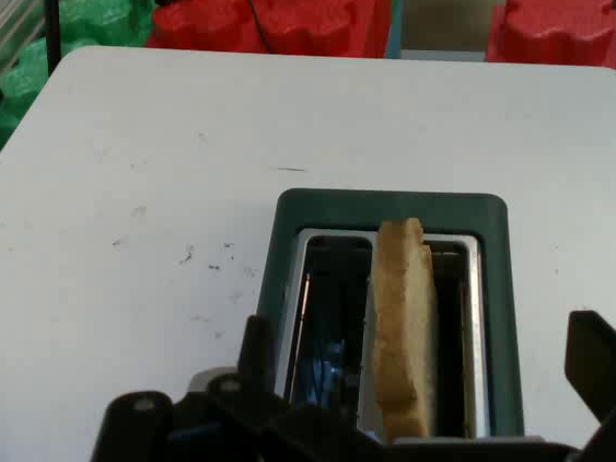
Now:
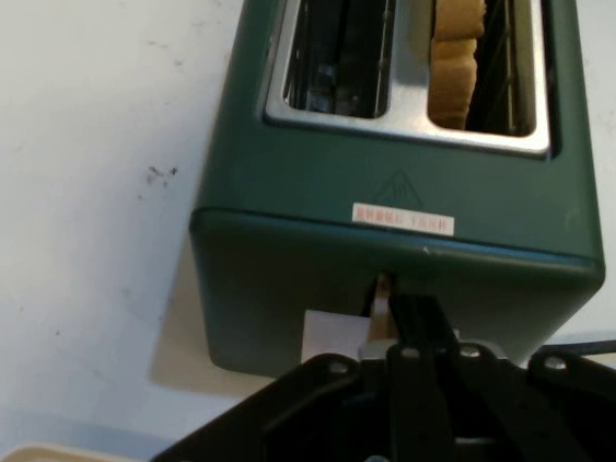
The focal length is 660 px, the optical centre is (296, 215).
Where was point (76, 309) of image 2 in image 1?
out of view
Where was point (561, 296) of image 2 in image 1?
out of view
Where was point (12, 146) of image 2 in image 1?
[82, 429]
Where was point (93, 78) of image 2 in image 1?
[148, 356]
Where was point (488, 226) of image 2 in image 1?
out of view
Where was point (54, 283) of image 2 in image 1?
out of view
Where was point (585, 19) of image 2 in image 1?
[578, 262]
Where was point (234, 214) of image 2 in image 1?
out of view
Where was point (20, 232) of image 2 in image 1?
out of view
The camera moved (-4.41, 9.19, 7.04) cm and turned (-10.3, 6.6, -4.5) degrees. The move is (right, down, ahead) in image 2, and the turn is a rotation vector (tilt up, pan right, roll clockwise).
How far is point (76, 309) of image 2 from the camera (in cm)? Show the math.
In image 1: out of view, so can't triangulate
Depth ≈ 34.3 cm
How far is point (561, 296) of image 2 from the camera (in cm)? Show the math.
In image 1: out of view, so can't triangulate
Depth ≈ 19.6 cm
